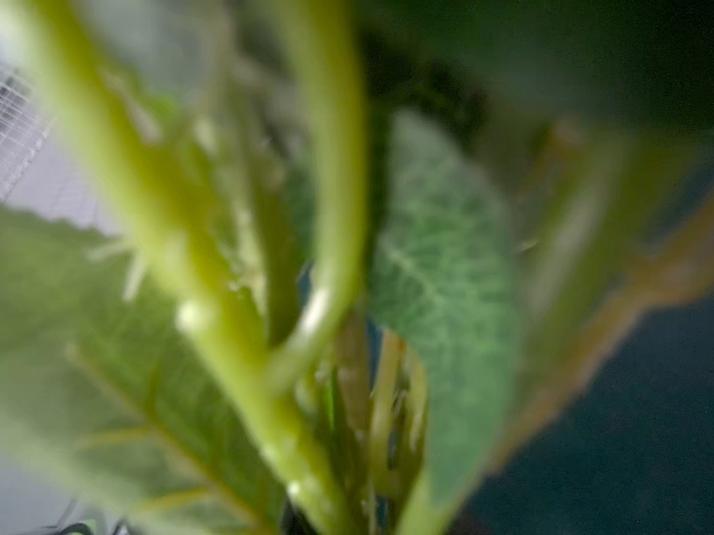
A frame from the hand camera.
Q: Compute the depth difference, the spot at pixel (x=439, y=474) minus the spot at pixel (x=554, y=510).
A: -6.9 inches
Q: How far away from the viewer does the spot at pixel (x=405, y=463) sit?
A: 3.5 inches
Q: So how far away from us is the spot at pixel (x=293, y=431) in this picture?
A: 3.2 inches
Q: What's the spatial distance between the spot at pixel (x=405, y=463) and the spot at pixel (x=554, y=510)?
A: 9.8 inches
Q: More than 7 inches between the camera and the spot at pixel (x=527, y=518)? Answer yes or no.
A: Yes
